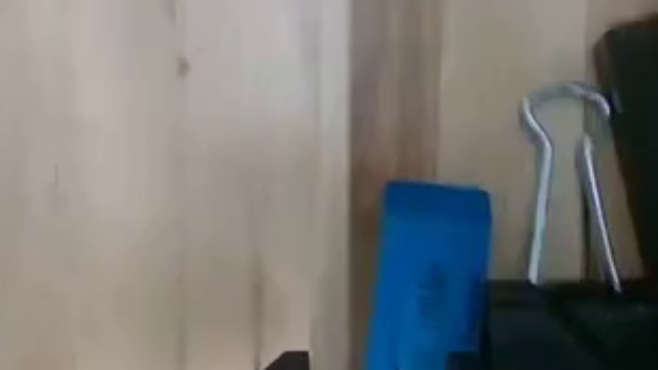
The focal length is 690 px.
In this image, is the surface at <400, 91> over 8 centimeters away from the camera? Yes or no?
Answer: Yes.
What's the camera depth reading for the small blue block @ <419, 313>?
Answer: 12.1 centimeters.
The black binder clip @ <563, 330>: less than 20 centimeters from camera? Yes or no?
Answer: Yes.
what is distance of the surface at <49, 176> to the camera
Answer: 12.4 centimeters.
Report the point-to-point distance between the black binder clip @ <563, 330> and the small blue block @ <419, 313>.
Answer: 2.5 centimeters.
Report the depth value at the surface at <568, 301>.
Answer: 12.0 centimeters.
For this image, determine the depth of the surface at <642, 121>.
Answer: 12.1 centimeters.
